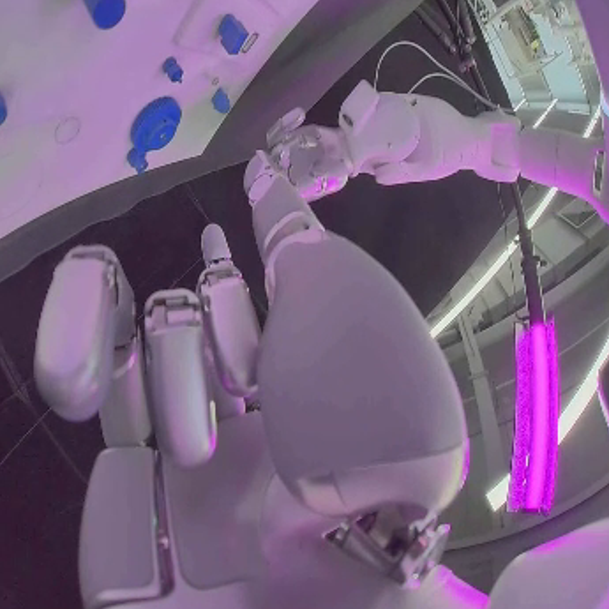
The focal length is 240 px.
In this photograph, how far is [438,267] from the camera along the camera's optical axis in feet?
3.793

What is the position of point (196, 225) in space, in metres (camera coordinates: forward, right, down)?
(0.862, -0.430, -0.249)

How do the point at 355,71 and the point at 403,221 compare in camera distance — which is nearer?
the point at 355,71

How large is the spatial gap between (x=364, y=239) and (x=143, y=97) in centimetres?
102.5

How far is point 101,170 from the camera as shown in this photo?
0.179 m

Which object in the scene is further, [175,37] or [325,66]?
[325,66]

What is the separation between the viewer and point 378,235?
1.077 meters

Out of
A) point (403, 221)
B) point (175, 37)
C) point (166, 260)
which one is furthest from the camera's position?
point (403, 221)

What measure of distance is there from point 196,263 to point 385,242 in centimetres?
85.1

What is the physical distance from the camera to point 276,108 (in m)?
0.452

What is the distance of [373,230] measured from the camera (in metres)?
1.066

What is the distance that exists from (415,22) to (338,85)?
294 mm

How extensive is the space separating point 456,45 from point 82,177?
0.885 meters

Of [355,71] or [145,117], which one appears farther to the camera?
[355,71]

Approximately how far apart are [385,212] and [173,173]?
934mm

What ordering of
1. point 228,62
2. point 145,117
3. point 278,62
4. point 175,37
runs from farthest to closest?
point 278,62 → point 228,62 → point 145,117 → point 175,37

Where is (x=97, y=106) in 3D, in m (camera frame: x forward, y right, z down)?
(0.116, -0.166, -0.124)

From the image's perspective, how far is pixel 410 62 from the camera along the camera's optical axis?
0.519m

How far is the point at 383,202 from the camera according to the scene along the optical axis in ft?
3.329

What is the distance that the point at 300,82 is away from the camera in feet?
1.355

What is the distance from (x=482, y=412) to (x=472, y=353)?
54.3 centimetres

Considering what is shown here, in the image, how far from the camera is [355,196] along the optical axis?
99.9cm

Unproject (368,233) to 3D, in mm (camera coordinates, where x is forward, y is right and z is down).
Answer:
(1071, 300, -259)
